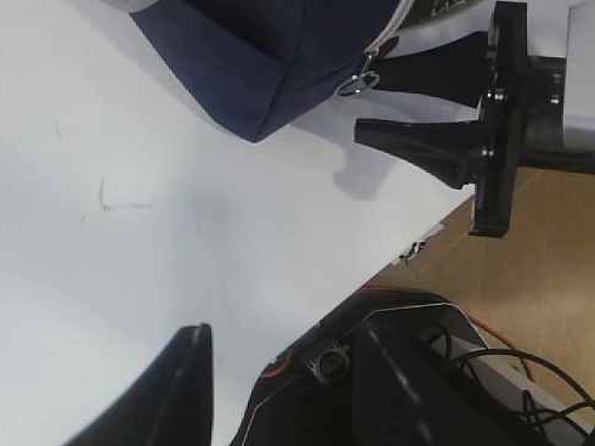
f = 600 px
Tell me how far the end effector's fingertips are from the bag at 267,27. (Unit: centimeters) Roughly is fine. 19 cm
